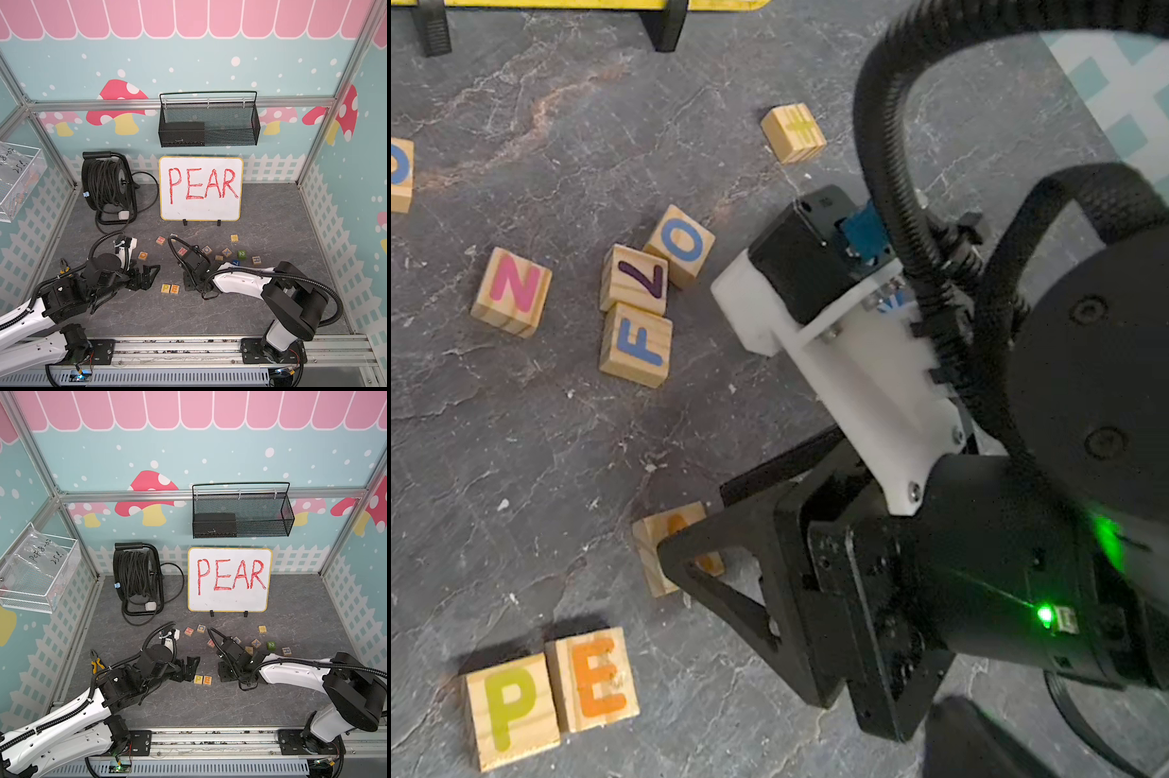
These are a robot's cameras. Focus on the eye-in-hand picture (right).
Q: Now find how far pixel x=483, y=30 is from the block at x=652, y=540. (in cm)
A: 27.1 cm.
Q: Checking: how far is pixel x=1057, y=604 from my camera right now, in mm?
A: 221 mm.
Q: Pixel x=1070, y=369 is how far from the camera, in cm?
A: 16.0 cm.
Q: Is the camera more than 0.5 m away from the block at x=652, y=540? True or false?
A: False.
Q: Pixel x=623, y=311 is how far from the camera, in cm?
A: 33.1 cm.
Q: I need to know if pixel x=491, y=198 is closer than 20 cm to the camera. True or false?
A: False.
